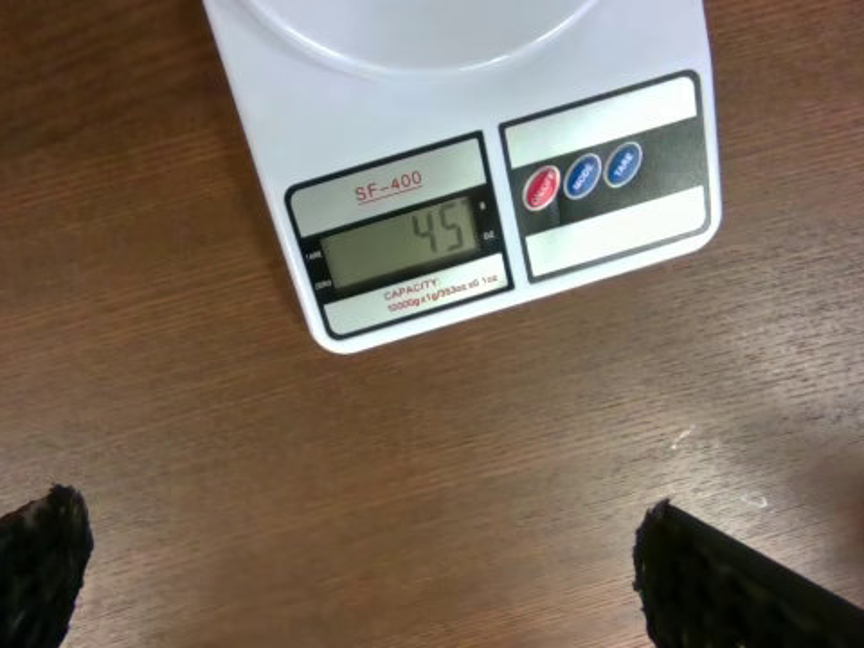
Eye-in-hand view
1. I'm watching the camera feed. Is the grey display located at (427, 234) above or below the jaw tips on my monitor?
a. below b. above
b
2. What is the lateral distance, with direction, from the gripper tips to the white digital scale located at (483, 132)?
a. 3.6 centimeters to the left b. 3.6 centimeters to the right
b
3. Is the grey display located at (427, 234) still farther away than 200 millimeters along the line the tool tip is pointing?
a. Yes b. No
b
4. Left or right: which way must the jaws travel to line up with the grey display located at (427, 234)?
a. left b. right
b
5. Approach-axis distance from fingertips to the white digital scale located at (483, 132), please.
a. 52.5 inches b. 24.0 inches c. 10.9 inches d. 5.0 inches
d
